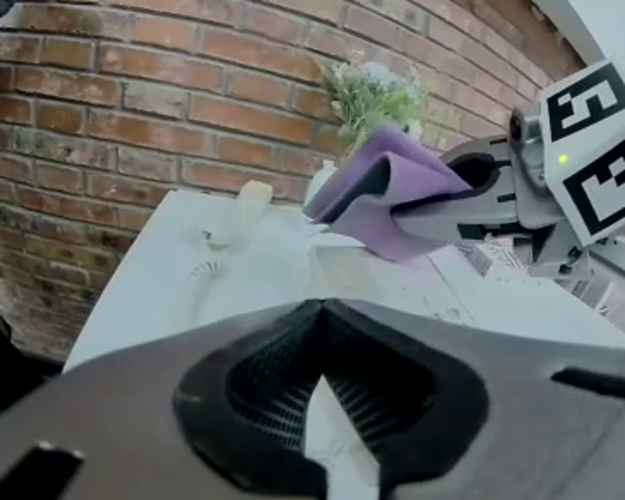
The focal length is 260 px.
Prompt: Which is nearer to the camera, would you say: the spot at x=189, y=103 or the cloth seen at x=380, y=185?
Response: The cloth seen at x=380, y=185.

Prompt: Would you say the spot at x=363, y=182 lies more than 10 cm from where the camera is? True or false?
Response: True.

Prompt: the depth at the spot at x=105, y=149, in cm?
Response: 37.4 cm.

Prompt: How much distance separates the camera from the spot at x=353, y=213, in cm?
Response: 22.9 cm.

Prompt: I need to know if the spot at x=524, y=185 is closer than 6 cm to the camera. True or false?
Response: False.

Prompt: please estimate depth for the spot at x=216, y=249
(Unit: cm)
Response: 33.7 cm.

